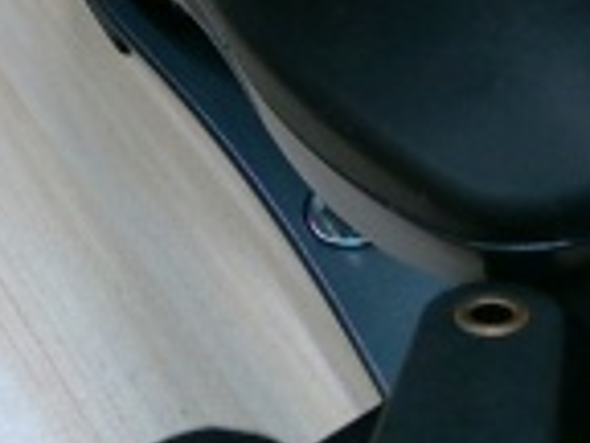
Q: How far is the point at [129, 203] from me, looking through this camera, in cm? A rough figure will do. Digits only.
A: 24
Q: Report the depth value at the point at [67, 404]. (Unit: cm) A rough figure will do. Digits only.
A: 22
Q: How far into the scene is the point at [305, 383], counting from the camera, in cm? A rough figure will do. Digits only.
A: 21
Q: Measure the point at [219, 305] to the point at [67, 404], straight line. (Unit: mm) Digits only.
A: 38
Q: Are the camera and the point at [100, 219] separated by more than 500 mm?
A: no
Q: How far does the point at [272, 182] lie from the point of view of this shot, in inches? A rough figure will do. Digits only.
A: 9
